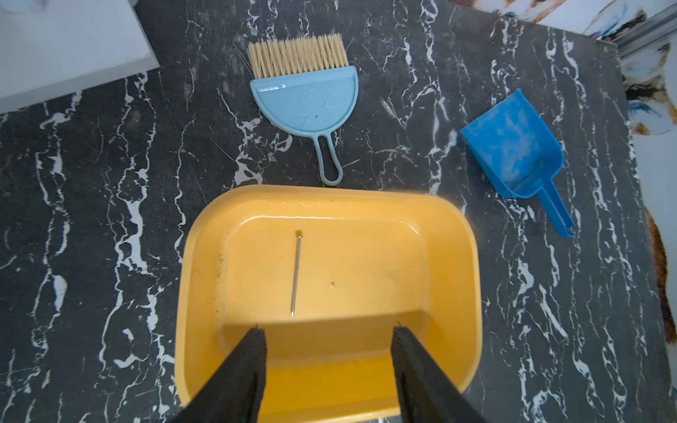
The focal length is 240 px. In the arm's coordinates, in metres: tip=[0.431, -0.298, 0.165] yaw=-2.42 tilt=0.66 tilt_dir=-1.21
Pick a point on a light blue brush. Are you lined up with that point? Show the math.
Light blue brush: at (304, 98)
Going straight down, the gripper lands at: (293, 283)
Error right in the image ~ 0.008 m
Error up in the image ~ 0.178 m
Image right, in the arm's axes = (cos(yaw), sin(yaw)) = (cos(-2.42), sin(-2.42)) = (-0.751, -0.661)
Image up, in the arm's axes = (-sin(yaw), cos(yaw)) = (0.661, -0.751)
Move = error right * image right + error up * image up = 0.008 * (-0.751, -0.661) + 0.178 * (0.661, -0.751) = (0.112, -0.139) m
Goal = tip + move = (0.431, -0.298) + (0.112, -0.139) = (0.543, -0.437) m
Length of the move = sqrt(0.112**2 + (-0.139)**2) = 0.179 m
Lined up (within 0.02 m)? 0.179 >= 0.02, so no
